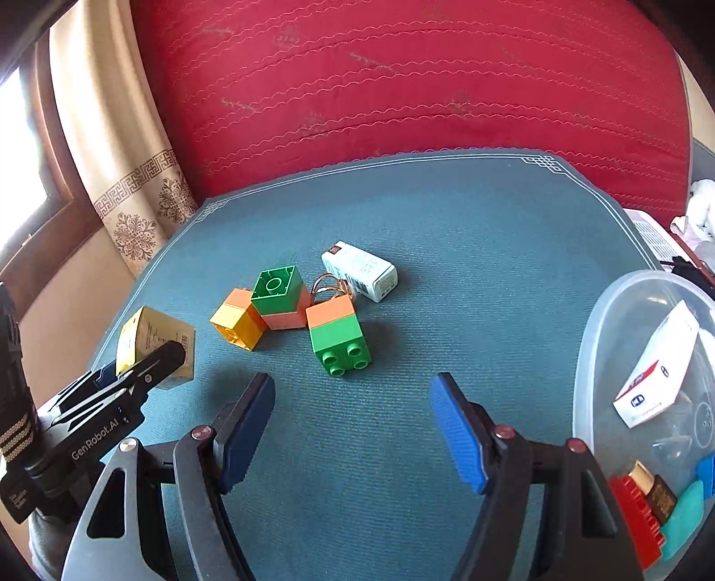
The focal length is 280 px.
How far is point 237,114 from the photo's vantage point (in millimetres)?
473

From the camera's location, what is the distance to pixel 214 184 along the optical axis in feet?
1.943

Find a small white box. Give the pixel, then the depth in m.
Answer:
(362, 270), 0.209 m

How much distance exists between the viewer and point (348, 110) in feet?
1.496

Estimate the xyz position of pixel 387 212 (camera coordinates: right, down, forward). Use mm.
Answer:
(41, -109, 306)

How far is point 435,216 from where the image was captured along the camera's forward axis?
280 millimetres

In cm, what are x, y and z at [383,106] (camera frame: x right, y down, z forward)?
(6.3, -40.1, 44.2)

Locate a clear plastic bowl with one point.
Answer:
(594, 339)

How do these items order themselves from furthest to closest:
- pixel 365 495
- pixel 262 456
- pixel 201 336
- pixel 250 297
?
1. pixel 201 336
2. pixel 250 297
3. pixel 262 456
4. pixel 365 495

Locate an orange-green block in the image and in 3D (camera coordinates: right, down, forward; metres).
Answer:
(339, 339), at (-0.007, 0.020, 0.162)

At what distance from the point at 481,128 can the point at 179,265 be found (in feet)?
2.028

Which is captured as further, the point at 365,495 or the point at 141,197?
the point at 141,197

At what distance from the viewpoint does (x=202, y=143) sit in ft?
1.705

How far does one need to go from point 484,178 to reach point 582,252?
7.29 inches

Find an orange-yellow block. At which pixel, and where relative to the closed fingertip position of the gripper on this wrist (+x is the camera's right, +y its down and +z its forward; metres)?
(236,320), offset (-0.088, -0.026, 0.066)

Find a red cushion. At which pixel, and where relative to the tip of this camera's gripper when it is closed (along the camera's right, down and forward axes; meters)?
(425, 90), offset (0.144, -0.464, 0.276)

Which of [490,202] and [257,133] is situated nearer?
[490,202]

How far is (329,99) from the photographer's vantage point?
17.47 inches

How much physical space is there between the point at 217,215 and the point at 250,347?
1.229 feet

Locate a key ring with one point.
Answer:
(328, 286)

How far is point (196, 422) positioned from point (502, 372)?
8.69 inches

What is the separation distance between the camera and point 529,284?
0.187 metres

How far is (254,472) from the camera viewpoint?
143 millimetres
